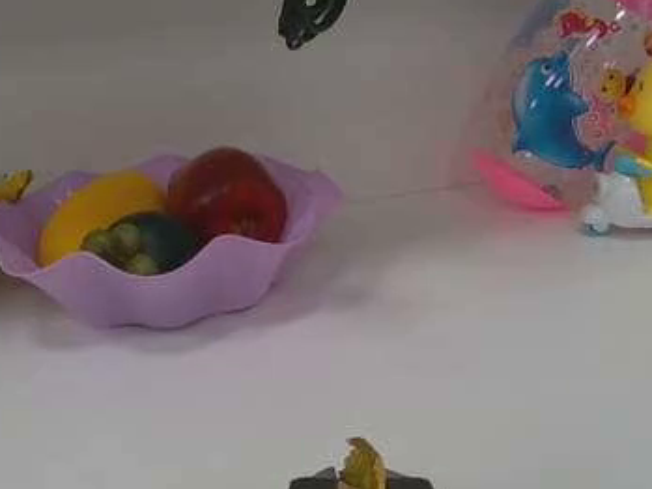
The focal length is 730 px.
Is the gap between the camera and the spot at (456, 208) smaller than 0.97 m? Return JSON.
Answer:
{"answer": true}
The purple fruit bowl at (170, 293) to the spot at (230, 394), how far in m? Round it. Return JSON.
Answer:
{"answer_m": 0.06}
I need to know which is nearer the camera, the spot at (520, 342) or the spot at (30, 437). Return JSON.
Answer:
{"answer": "spot at (30, 437)"}
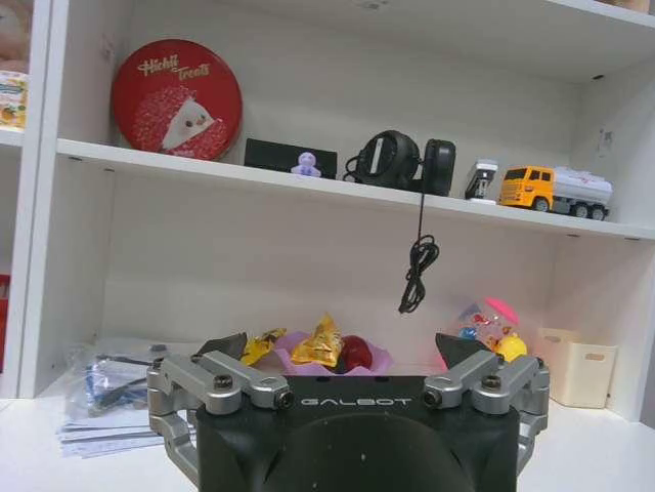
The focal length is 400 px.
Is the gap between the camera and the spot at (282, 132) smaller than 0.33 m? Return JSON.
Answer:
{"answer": false}
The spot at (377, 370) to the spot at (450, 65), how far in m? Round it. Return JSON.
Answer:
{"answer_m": 0.61}
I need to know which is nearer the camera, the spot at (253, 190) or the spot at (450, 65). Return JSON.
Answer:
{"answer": "spot at (253, 190)"}
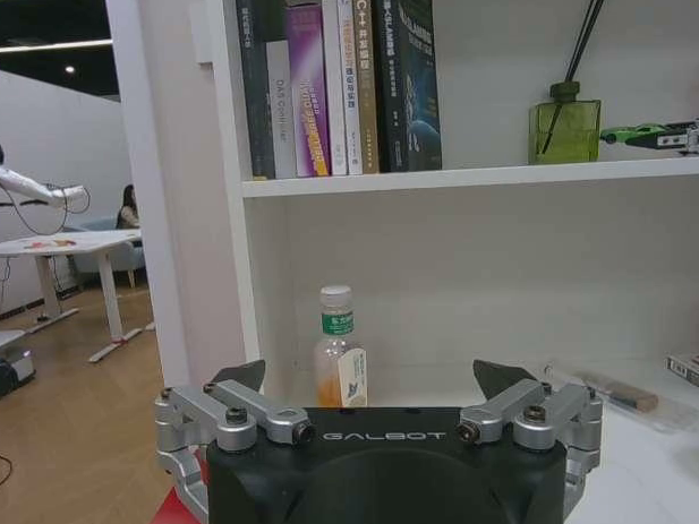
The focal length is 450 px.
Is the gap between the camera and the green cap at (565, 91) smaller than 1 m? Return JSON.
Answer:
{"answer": true}
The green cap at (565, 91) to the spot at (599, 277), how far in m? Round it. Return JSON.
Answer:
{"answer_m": 0.29}
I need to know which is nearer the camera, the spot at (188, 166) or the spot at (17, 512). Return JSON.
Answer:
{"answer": "spot at (188, 166)"}
